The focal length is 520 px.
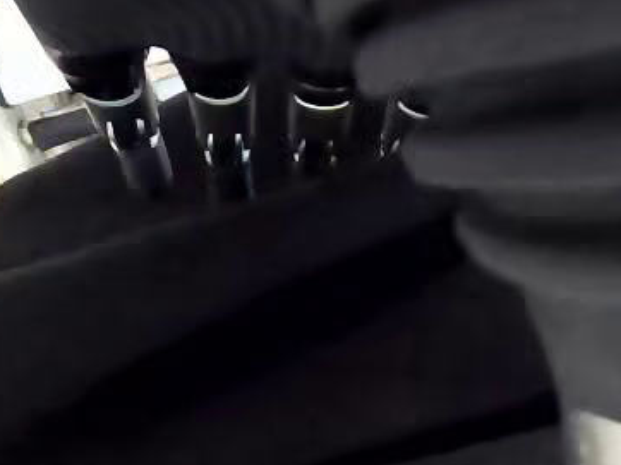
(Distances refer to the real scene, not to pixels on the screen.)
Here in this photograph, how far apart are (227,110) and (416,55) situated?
84mm

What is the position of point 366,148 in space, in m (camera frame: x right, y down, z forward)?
(0.015, -0.022, 0.138)

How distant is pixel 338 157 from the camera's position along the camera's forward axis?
0.138 meters

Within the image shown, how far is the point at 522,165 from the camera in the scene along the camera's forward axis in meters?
0.057

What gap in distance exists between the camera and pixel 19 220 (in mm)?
154

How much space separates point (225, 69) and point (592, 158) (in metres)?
0.092

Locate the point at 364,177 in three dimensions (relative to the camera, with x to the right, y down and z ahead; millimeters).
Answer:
(11, -11, 112)

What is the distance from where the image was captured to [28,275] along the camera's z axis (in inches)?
4.47

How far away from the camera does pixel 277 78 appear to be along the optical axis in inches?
5.51

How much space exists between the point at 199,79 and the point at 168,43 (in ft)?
0.103

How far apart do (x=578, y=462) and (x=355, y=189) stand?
6.4 centimetres

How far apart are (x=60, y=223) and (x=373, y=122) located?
92 millimetres

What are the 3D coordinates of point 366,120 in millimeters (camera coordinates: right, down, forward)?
(14, -28, 136)

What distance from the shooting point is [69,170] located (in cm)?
16.1

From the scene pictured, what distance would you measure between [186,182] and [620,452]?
0.121 m

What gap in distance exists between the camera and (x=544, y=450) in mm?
84

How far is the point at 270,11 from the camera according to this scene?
0.088 meters

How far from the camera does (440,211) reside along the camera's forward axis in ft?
0.334
